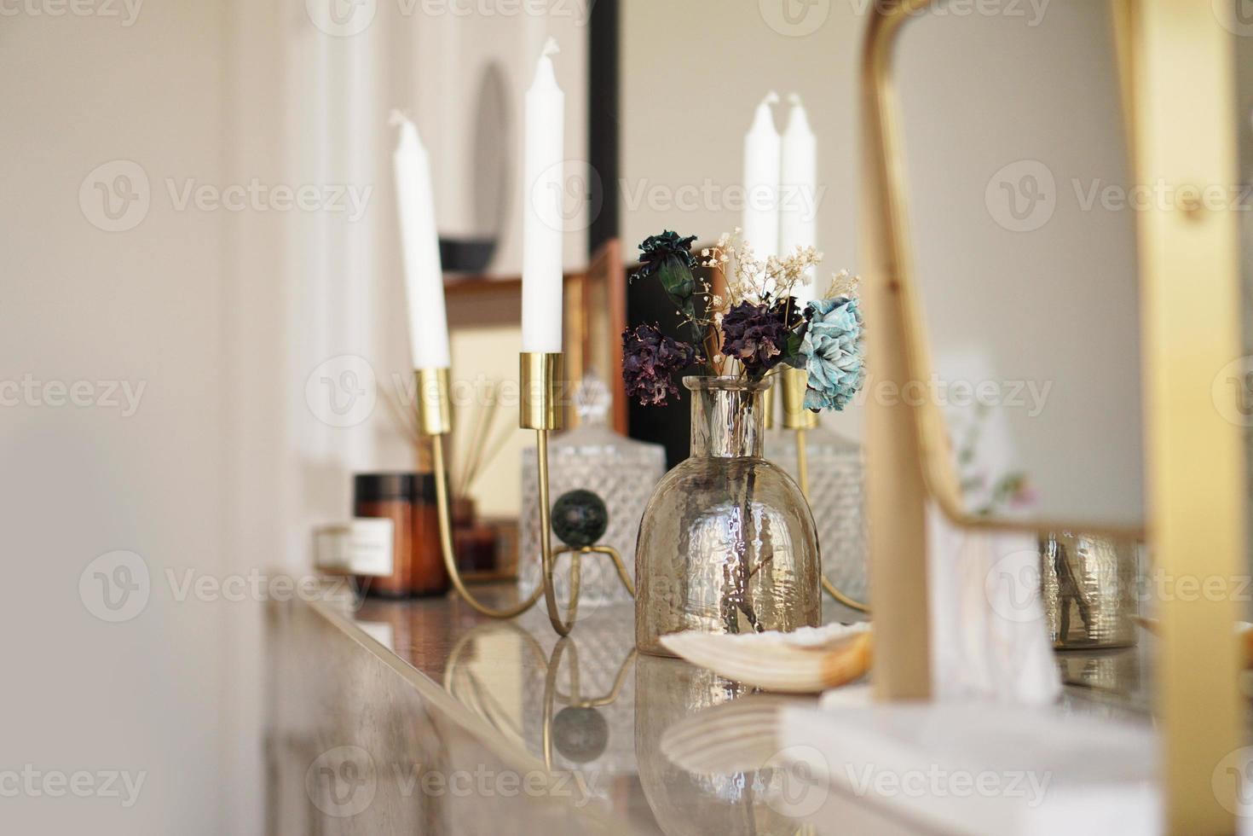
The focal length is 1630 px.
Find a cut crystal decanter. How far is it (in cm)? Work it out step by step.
Position in the image: (602, 478)
Edges: (579, 611), (607, 387)
Apparent span = sqrt((607 - 579)^2 + (611 - 387)^2) = 226 px
True span ≈ 15.7 cm
Depth = focal length * true span / apparent span = 1630 * 15.7 / 226 = 113.2 cm
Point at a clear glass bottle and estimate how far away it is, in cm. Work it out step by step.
Position in the image: (725, 531)
Edges: (718, 630), (736, 377)
Apparent span = sqrt((736 - 718)^2 + (630 - 377)^2) = 254 px
True span ≈ 12.7 cm
Depth = focal length * true span / apparent span = 1630 * 12.7 / 254 = 81.5 cm
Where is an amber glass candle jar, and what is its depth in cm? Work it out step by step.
Position in the image: (401, 517)
Edges: (383, 473), (396, 597)
Apparent span = sqrt((396 - 383)^2 + (597 - 473)^2) = 125 px
True span ≈ 9.2 cm
Depth = focal length * true span / apparent span = 1630 * 9.2 / 125 = 120.0 cm
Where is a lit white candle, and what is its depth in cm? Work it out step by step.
Position in the image: (543, 211)
Edges: (540, 351), (551, 37)
Apparent span = sqrt((551 - 540)^2 + (351 - 37)^2) = 314 px
True span ≈ 17.7 cm
Depth = focal length * true span / apparent span = 1630 * 17.7 / 314 = 91.9 cm
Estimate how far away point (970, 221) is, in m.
0.603
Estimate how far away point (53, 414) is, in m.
1.559
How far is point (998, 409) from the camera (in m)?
0.589
